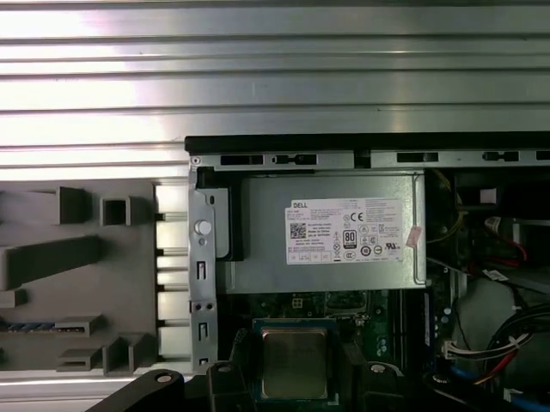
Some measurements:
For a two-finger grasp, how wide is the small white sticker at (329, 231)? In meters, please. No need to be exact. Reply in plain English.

To grasp the small white sticker at (329, 231), the gripper must open about 0.04 m.

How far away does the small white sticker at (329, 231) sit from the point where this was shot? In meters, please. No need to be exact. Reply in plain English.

The depth of the small white sticker at (329, 231) is 0.23 m.

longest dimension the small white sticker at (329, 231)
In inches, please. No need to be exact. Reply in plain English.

Based on the photo, the length of the small white sticker at (329, 231) is estimated at 3 in.

